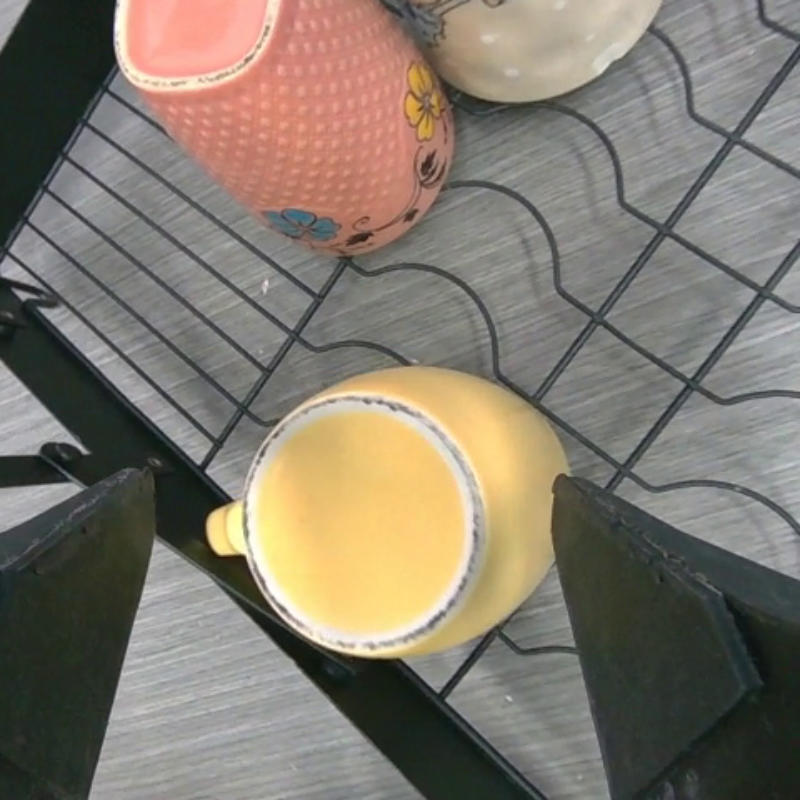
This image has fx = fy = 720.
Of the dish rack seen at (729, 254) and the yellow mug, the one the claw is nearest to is the yellow mug.
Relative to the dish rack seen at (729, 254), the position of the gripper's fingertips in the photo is lower.
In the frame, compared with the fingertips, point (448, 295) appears higher.
